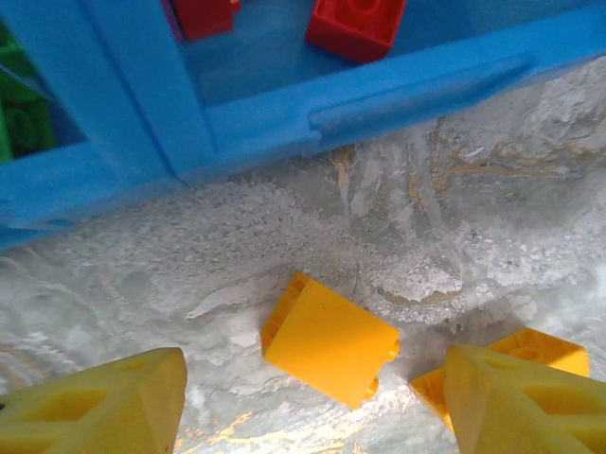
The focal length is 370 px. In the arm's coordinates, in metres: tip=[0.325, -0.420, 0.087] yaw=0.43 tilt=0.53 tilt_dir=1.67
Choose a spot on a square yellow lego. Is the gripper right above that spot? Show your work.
Square yellow lego: at (330, 340)
Going straight down, the gripper lands at: (294, 336)
Offset right in the picture ~ 0.012 m
Offset up in the picture ~ -0.002 m
Picture right, in the arm's axes = (cos(yaw), sin(yaw)) = (cos(0.43), sin(0.43)) = (0.909, 0.417)
Picture up, in the arm's axes = (-sin(yaw), cos(yaw)) = (-0.417, 0.909)
Move = offset right * picture right + offset up * picture up = 0.012 * (0.909, 0.417) + (-0.002) * (-0.417, 0.909) = (0.012, 0.003) m
Goal = tip + move = (0.325, -0.420) + (0.012, 0.003) = (0.337, -0.417) m
Length of the move = sqrt(0.012**2 + 0.003**2) = 0.012 m
Lined up (within 0.02 m)? 0.012 < 0.02, so yes
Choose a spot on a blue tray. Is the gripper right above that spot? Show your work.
Blue tray: at (284, 114)
Going straight down, the gripper lands at: (294, 336)
Offset right in the picture ~ -0.006 m
Offset up in the picture ~ 0.066 m
Picture right, in the arm's axes = (cos(yaw), sin(yaw)) = (cos(0.43), sin(0.43)) = (0.909, 0.417)
Picture up, in the arm's axes = (-sin(yaw), cos(yaw)) = (-0.417, 0.909)
Move = offset right * picture right + offset up * picture up = -0.006 * (0.909, 0.417) + 0.066 * (-0.417, 0.909) = (-0.033, 0.057) m
Goal = tip + move = (0.325, -0.420) + (-0.033, 0.057) = (0.292, -0.363) m
Length of the move = sqrt((-0.033)**2 + 0.057**2) = 0.066 m
Lined up (within 0.02 m)? 0.066 >= 0.02, so no
